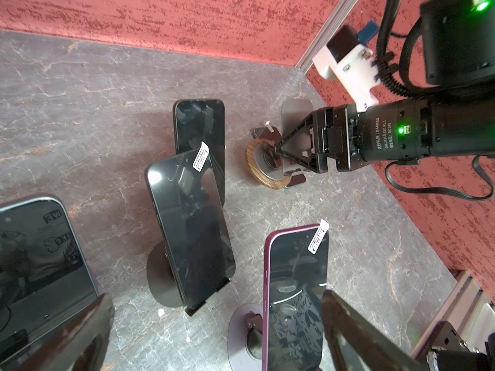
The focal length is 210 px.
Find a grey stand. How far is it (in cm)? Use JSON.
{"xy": [160, 277], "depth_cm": 26.7}
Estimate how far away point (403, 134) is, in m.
0.196
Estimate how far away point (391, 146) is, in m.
0.205
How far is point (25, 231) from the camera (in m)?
0.134
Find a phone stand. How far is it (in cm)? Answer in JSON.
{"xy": [245, 330], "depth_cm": 27.5}
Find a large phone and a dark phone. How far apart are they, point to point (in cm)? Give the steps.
Large phone: at (6, 275), depth: about 13.5 cm
Dark phone: at (183, 188), depth: about 20.4 cm
Gap across the image: about 11.6 cm
Depth gap = 20.4 - 13.5 = 6.9 cm
Distance = sqrt(gap across the image^2 + depth gap^2) = sqrt(11.6^2 + 6.9^2) = 13.5 cm
